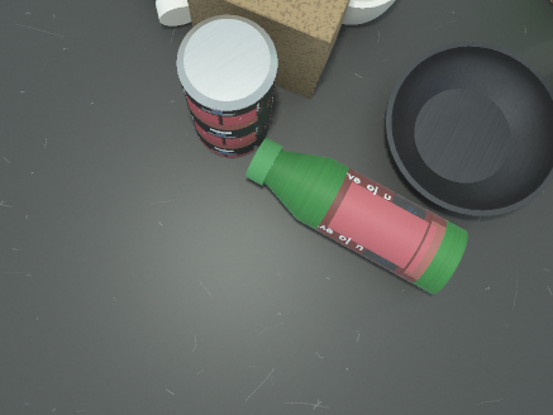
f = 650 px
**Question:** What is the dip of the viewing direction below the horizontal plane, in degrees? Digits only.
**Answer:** 83

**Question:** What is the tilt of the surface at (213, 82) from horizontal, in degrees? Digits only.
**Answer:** 0

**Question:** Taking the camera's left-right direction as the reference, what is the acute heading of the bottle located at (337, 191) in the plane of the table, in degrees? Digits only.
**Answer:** 29

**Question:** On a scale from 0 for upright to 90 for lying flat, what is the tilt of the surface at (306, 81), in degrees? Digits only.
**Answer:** 0

